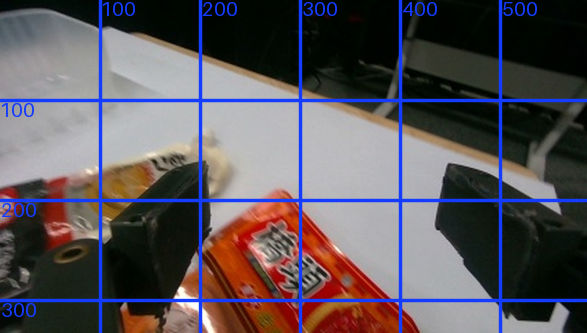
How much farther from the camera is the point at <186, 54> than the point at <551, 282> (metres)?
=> 0.483
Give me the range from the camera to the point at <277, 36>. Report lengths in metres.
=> 1.526
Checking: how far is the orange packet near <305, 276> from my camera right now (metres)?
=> 0.214
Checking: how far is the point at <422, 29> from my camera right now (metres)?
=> 1.529
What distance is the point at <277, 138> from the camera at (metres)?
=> 0.367
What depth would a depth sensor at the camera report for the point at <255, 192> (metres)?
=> 0.296
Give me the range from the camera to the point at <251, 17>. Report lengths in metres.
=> 1.473
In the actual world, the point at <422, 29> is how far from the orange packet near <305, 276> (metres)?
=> 1.661
